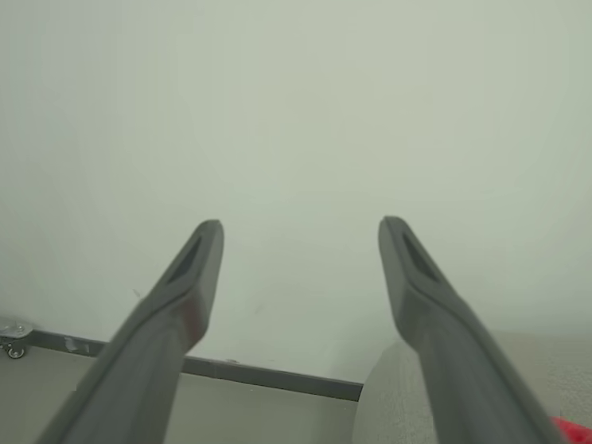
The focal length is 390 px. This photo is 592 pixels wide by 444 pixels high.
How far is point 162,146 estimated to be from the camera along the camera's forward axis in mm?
704

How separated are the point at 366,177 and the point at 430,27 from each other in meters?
0.224

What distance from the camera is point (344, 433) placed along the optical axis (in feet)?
2.518

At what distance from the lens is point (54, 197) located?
0.785 metres

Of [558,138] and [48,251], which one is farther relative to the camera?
[48,251]

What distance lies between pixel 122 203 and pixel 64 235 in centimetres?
17.6

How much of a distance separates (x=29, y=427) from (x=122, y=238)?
1.325 feet

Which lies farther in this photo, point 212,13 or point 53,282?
point 53,282

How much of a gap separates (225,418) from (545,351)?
0.599m

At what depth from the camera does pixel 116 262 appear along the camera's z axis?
81.4cm

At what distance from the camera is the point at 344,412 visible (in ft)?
2.660

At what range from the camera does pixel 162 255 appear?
30.87 inches

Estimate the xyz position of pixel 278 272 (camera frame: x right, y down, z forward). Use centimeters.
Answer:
(-3.1, 9.7, 75.2)

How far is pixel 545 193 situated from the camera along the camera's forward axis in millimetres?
607

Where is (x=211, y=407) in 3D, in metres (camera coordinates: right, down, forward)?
(-0.178, 0.394, 0.805)

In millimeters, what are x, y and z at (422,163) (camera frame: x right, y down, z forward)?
(197, -90, 626)

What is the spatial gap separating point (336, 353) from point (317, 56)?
55.3cm

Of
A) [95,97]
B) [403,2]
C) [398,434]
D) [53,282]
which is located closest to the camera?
[398,434]

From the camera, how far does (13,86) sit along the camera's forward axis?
2.361 feet

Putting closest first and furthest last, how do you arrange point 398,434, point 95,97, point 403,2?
point 398,434
point 403,2
point 95,97

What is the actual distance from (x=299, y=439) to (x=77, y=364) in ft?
1.803

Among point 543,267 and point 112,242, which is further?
point 112,242

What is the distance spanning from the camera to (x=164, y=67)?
65.5cm
